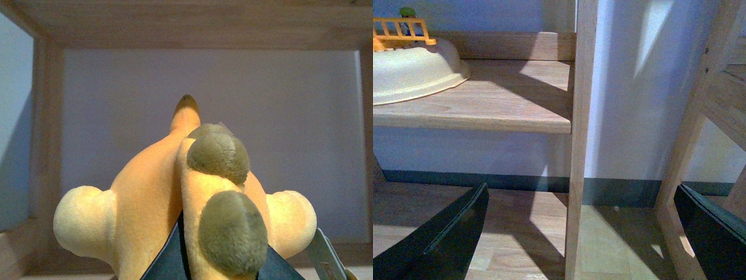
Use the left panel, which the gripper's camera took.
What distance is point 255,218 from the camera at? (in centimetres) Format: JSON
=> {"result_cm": 6.2}
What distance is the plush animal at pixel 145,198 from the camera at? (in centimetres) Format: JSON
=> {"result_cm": 11.6}
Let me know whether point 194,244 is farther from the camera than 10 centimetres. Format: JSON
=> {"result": false}
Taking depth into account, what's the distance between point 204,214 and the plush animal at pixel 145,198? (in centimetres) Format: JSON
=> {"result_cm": 5.6}
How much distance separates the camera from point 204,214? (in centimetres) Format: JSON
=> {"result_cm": 6.7}
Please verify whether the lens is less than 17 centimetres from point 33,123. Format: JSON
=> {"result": false}
